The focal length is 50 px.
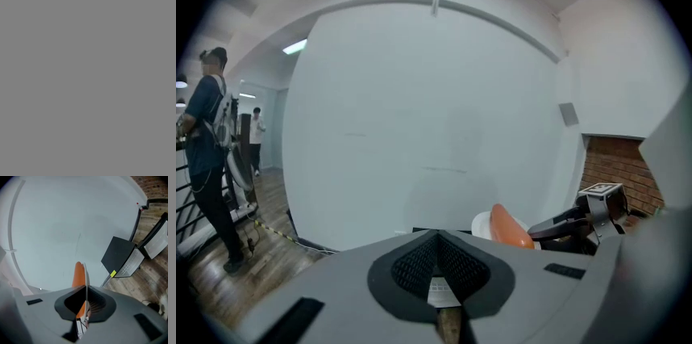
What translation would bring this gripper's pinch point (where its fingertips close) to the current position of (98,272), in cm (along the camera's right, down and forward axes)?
(27.7, 19.7, 80.0)

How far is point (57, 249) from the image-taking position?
0.59 m

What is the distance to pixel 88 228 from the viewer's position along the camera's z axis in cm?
50.8

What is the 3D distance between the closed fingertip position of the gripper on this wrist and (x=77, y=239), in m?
0.55

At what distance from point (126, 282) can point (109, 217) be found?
1.04 metres

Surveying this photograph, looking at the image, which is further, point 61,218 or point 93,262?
point 93,262

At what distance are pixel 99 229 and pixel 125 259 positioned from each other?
1.445 ft

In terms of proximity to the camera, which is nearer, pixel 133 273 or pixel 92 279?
pixel 133 273

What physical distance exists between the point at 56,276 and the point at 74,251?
60.2 centimetres

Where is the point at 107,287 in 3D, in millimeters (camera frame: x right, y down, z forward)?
(582, 686, 1058)

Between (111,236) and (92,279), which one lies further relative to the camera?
(92,279)

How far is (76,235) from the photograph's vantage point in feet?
1.76

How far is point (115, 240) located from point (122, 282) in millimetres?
774

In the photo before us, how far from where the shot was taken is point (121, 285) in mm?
733

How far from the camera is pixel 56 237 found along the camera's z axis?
0.52 meters

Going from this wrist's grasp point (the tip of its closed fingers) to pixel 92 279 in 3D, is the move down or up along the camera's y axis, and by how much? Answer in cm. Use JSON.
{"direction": "down", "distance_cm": 35.8}

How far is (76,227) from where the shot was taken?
491mm

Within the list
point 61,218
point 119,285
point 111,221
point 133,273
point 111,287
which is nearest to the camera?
point 61,218

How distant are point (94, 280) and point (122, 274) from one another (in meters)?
0.61

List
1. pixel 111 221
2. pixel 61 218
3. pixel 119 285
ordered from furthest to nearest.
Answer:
pixel 119 285 > pixel 111 221 > pixel 61 218

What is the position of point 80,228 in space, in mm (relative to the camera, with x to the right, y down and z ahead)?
(-46, -357, 499)

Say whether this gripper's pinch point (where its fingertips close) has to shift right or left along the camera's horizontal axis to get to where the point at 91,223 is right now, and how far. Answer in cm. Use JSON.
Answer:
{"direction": "right", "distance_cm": 7.7}

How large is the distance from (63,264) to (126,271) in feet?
3.17

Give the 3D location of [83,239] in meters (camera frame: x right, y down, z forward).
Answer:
(-0.012, -0.243, 0.572)

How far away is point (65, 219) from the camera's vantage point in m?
0.43

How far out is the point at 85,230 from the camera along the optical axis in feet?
1.71

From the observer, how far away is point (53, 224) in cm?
43.9
